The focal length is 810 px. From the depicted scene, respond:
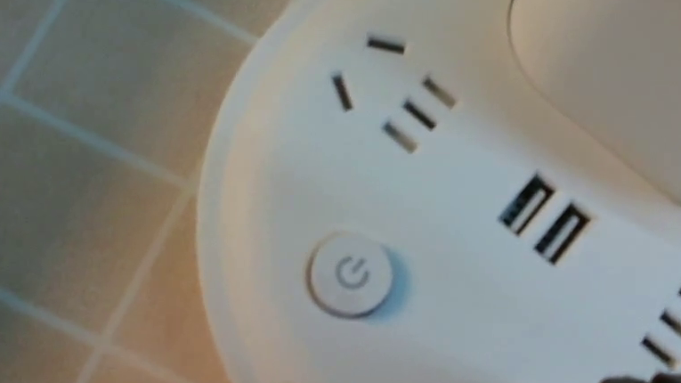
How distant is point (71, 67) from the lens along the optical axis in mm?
182

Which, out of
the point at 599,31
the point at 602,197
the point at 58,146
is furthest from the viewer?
the point at 58,146

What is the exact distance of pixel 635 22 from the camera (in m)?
0.129

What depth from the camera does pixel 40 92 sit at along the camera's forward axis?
0.180 meters

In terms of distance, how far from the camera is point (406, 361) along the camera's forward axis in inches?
5.70

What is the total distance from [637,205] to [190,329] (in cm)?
9.4

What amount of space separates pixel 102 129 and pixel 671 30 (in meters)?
0.117

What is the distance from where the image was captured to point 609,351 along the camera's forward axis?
149 mm

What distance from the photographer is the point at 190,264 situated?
0.568 feet

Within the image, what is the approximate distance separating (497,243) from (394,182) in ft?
0.074

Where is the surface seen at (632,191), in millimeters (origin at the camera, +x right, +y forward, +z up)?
(57, 158, 0)

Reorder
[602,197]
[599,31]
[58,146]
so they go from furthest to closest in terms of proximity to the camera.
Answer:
1. [58,146]
2. [602,197]
3. [599,31]

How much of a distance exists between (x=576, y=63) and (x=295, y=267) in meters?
0.063

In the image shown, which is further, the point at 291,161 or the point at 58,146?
the point at 58,146

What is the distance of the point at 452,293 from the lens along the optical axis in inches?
5.86

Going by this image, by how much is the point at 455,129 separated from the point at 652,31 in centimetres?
4.2

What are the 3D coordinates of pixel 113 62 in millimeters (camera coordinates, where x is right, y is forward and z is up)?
(-51, 184, 29)

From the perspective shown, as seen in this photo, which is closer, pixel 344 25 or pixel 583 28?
pixel 583 28

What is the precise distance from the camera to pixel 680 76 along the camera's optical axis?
131mm

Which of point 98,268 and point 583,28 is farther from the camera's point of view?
point 98,268

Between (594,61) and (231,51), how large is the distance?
8.3 cm

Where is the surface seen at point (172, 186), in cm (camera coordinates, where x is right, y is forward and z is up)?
(-3.7, 17.7, 0.1)

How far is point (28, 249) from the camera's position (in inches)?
6.72
